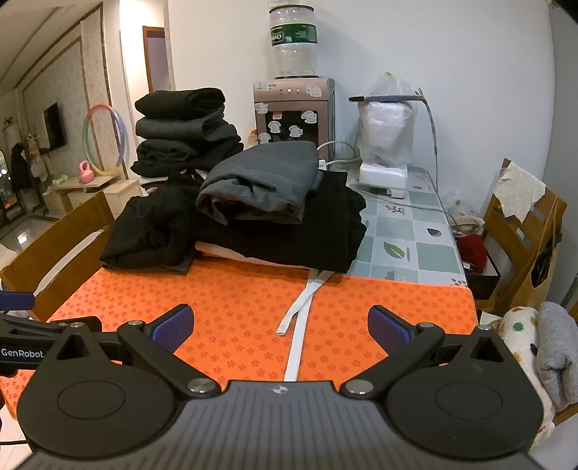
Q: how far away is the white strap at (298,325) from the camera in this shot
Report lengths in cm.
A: 41.7 centimeters
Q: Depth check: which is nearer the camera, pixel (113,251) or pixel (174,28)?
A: Pixel (113,251)
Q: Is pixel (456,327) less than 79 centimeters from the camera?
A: Yes
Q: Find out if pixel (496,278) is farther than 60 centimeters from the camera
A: Yes
